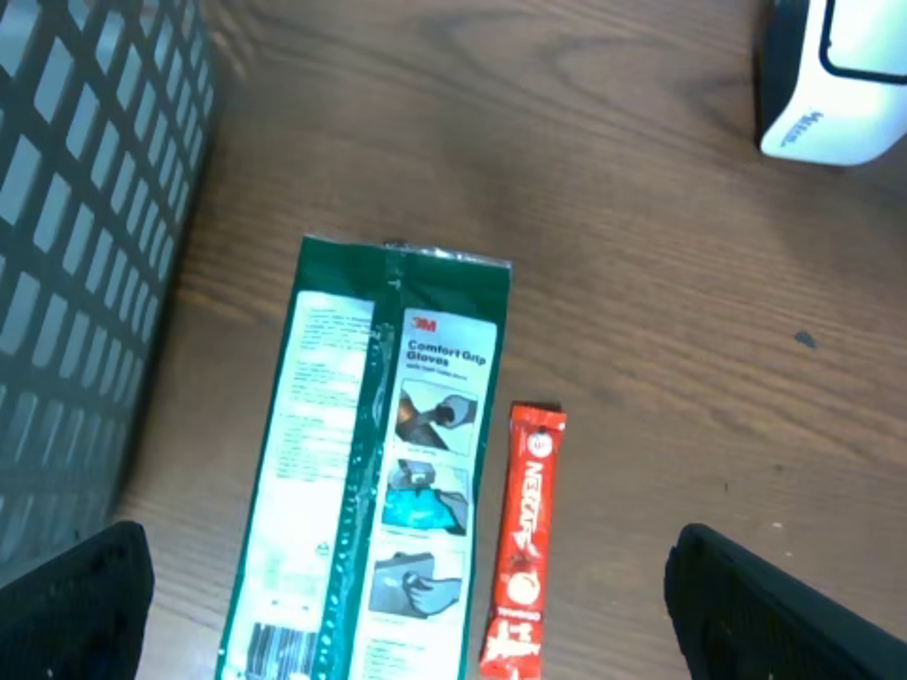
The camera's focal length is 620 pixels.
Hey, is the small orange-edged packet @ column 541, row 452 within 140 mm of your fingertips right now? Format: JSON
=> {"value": false}
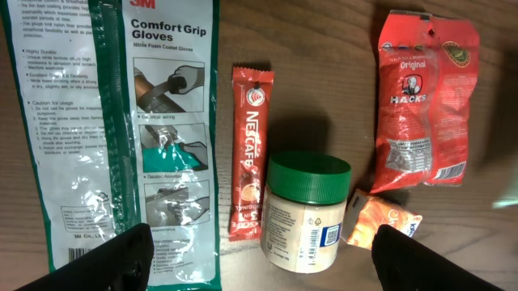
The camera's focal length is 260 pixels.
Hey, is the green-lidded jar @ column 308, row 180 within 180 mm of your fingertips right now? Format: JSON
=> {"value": true}
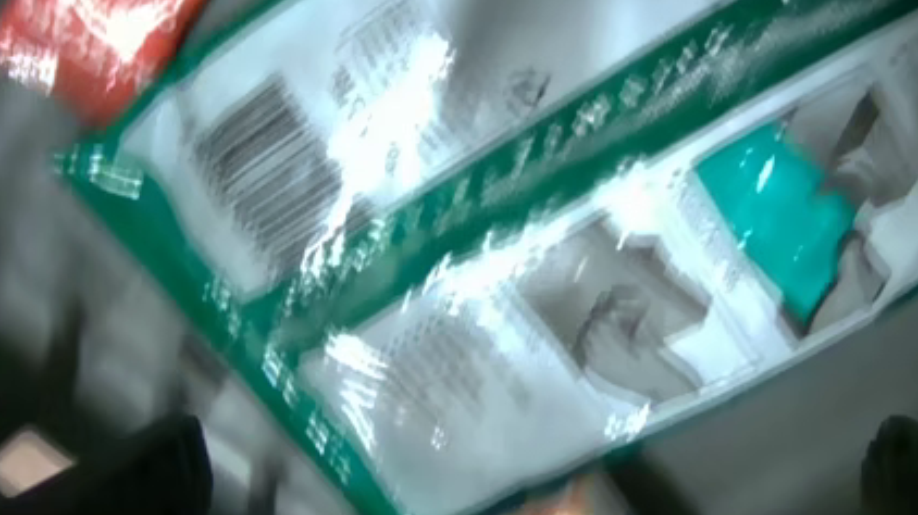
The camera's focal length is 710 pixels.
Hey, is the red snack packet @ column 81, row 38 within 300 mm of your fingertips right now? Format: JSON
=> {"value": true}
